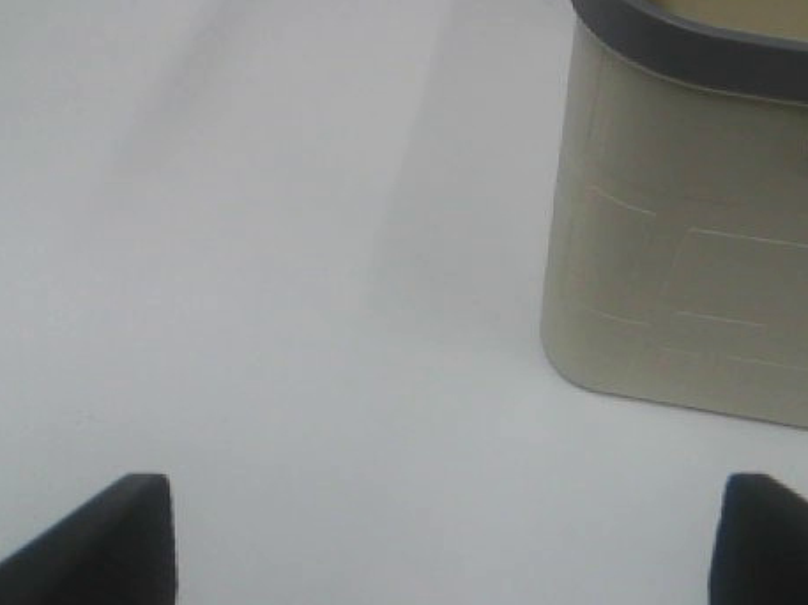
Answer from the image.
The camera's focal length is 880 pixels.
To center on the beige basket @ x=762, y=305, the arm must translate right.
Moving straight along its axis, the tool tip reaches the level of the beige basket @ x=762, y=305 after 23 cm.
